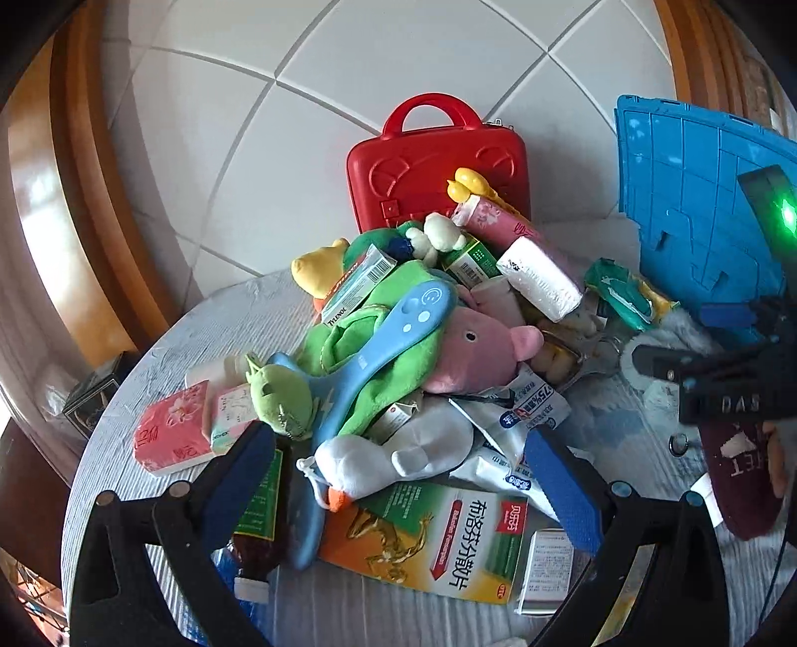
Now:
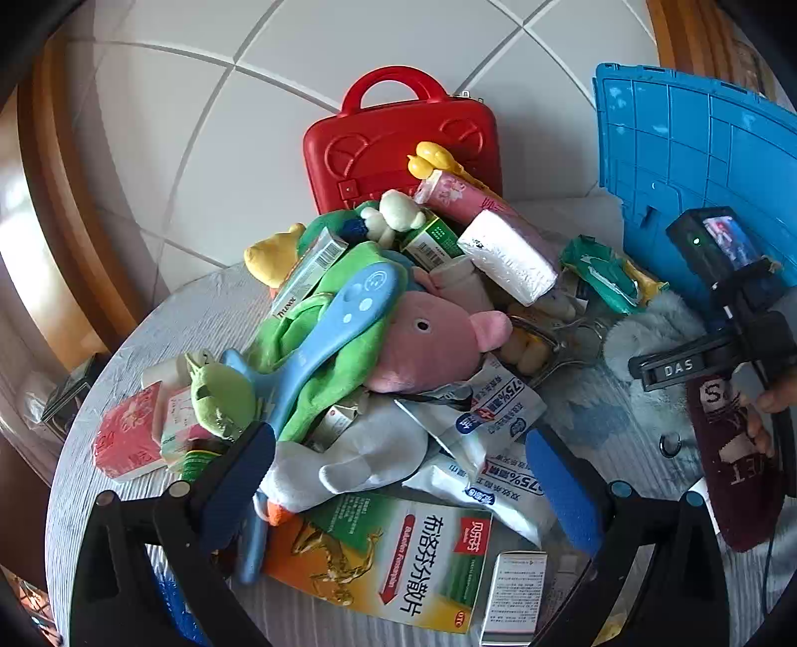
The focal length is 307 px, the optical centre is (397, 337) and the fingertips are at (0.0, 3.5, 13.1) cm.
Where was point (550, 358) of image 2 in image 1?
[574, 368]
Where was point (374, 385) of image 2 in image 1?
[429, 386]
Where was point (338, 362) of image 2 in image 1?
[398, 365]
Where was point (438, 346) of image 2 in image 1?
[483, 354]
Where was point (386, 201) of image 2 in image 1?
[430, 223]
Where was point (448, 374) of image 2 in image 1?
[491, 378]
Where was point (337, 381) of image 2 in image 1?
[400, 381]
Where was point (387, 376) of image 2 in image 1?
[442, 378]
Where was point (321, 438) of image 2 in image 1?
[379, 433]
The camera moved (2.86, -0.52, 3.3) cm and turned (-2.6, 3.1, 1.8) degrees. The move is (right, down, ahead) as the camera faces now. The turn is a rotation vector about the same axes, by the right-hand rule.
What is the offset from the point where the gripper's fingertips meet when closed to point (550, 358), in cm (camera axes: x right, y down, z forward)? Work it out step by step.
Same point in image 1: (574, 368)
Lens distortion: too large to triangulate
Depth ≈ 25.3 cm
Right of the camera ≈ 13.8 cm
Down from the camera ≈ 1.9 cm
From the fingertips = (right, down, depth) - fingertips = (13.8, 1.9, 25.3) - (0.0, 3.5, 13.1) = (13.8, -1.6, 12.2) cm
Between the fingers? no
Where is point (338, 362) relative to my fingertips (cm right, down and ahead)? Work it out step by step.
Same point in image 1: (398, 365)
Lens distortion: small
Without the rotation = (398, 365) rotated by (2.6, -3.1, -1.8) degrees = (382, 351)
Disparity in x = 382 - 338 = 44 px
Pixels from centre = 382 - 397 = -15 px
Depth = (focal length × move right - pixels from centre × move ahead) / disparity = (307 × 2.86 - (-15) × 3.3) / 44 = (878.02 - (-49.5)) / 44 = 927.52 / 44 = 21.1 cm
Right of the camera = (x - centre x) × depth / focal length = (338 - 397) × 21.1 / 307 = -4.1 cm
Down from the camera = (y - centre y) × depth / focal length = (362 - 337) × 21.1 / 307 = 1.7 cm
From the fingertips = (right, down, depth) - fingertips = (-4.1, 1.7, 21.1) - (0.0, 3.5, 13.1) = (-4.1, -1.8, 8.0) cm
Between the fingers? no
